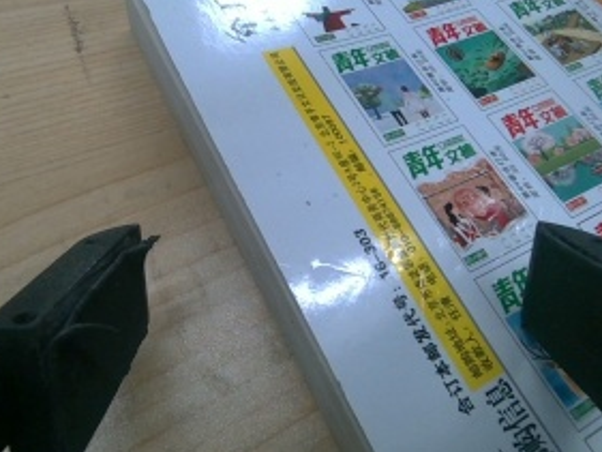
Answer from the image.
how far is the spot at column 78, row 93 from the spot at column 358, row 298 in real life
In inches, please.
Around 4.1 in, point to point.
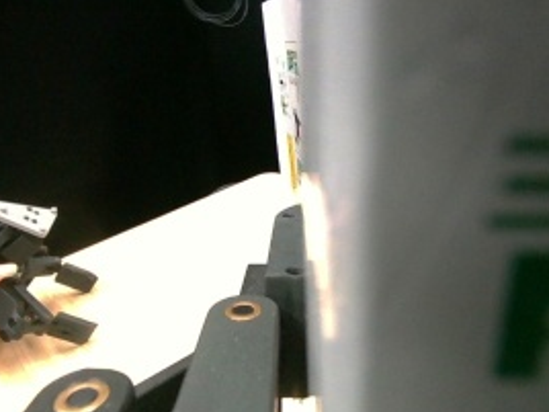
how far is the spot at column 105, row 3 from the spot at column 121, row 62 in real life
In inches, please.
Around 7.0 in, point to point.
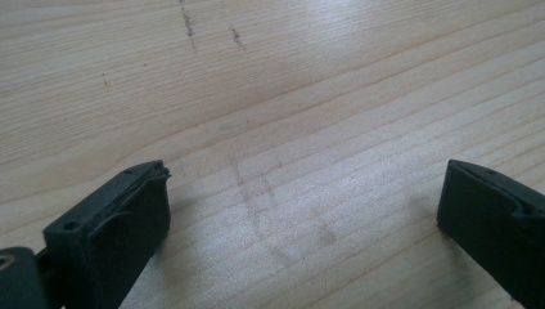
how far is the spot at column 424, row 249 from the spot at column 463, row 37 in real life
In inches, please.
Around 4.2 in, point to point.
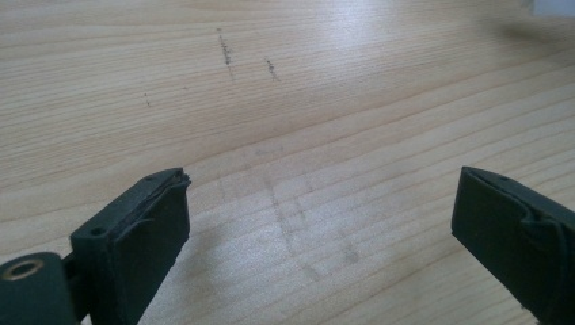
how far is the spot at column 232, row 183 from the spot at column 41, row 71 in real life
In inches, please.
Around 4.6 in, point to point.
